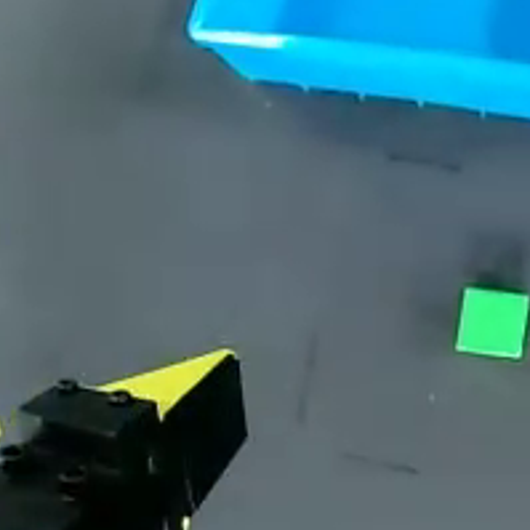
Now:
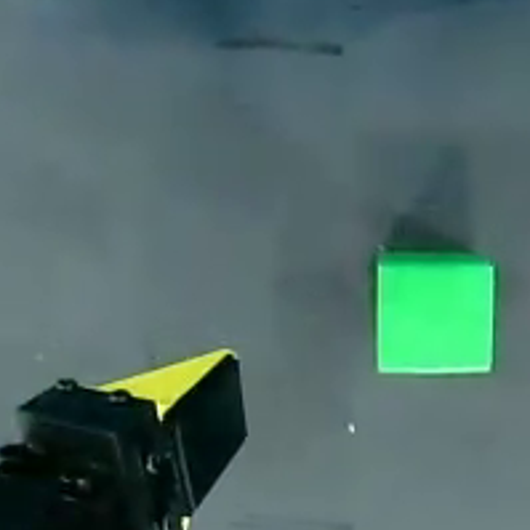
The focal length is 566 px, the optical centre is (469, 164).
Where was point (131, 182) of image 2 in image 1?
[319, 230]
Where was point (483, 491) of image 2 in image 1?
[507, 459]
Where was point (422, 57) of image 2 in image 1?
[506, 179]
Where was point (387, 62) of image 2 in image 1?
[485, 180]
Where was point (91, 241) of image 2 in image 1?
[285, 261]
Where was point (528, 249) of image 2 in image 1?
out of view
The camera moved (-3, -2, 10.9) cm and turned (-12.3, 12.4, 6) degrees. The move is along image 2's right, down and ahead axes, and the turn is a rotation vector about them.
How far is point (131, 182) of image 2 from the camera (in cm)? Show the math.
Same point in image 1: (319, 230)
Lens distortion: too large to triangulate
Depth by eye ≈ 15.3 cm
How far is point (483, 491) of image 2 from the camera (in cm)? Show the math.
Same point in image 1: (507, 459)
Lens distortion: too large to triangulate
Depth by eye ≈ 16.2 cm
